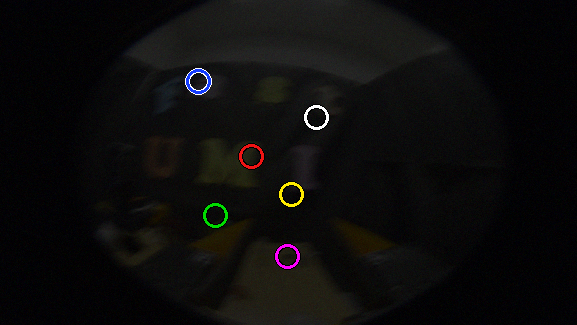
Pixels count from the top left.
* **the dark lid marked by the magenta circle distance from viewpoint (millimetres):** 605
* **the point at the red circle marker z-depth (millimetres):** 819
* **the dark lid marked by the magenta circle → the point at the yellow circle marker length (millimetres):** 410
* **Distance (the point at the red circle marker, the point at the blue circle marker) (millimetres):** 807
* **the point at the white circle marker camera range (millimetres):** 873
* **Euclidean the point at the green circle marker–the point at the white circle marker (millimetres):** 947
